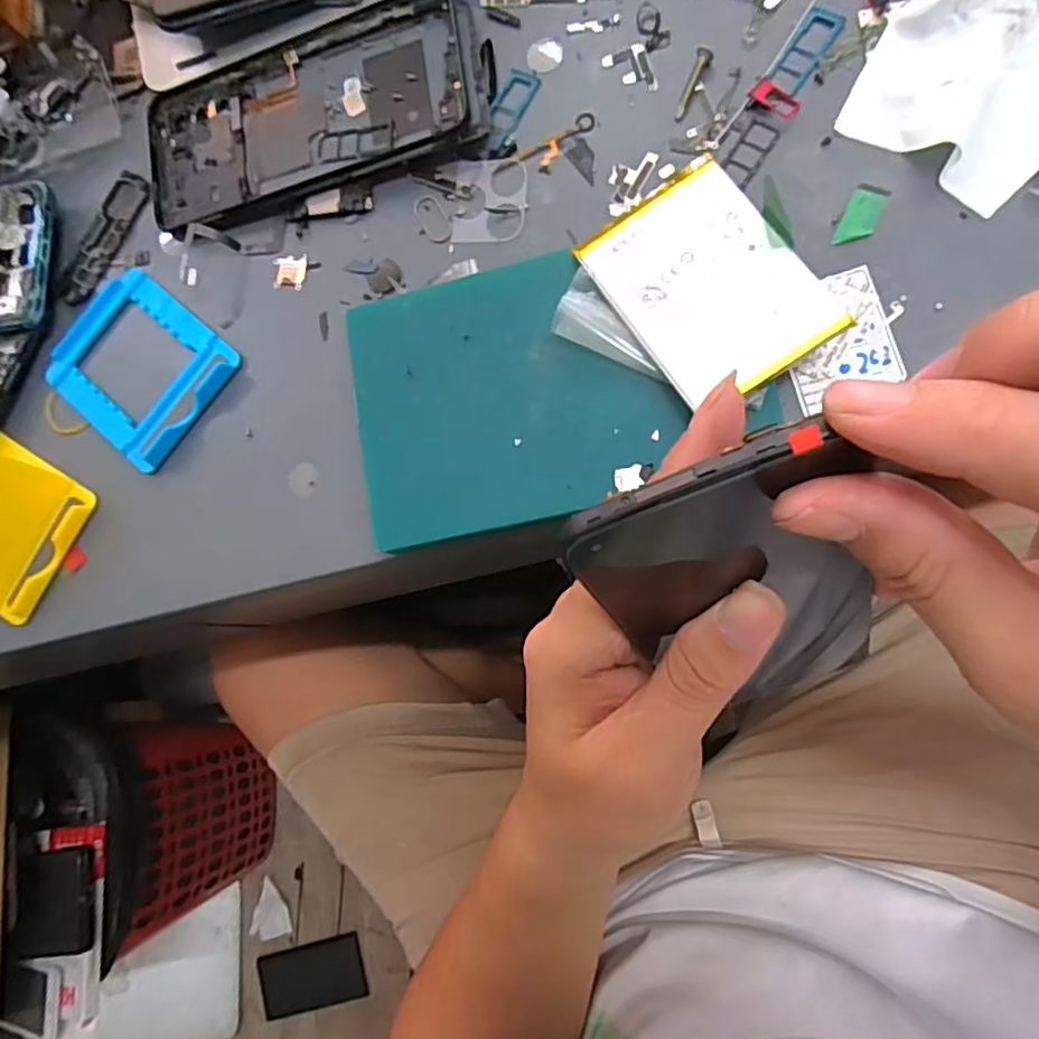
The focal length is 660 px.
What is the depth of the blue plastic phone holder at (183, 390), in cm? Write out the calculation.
Edges: (76, 318), (198, 420)
Physical size ≈ 7.5 cm
Size in pixels = √((198 - 76)² + (420 - 318)²) = 159 px
Depth = focal length × physical size / size in pixels = 660 × 7.5 / 159 = 31.1 cm
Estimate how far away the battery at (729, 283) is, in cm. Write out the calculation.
Edges: (646, 199), (779, 375)
Physical size ≈ 8.3 cm
Size in pixels = √((779 - 646)² + (375 - 199)²) = 221 px
Depth = focal length × physical size / size in pixels = 660 × 8.3 / 221 = 24.8 cm
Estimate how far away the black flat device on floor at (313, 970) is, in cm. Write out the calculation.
Edges: (260, 989), (364, 963)
Physical size ≈ 16.3 cm
Size in pixels = √((364 - 260)² + (989 - 963)²) = 107 px
Depth = focal length × physical size / size in pixels = 660 × 16.3 / 107 = 100.5 cm
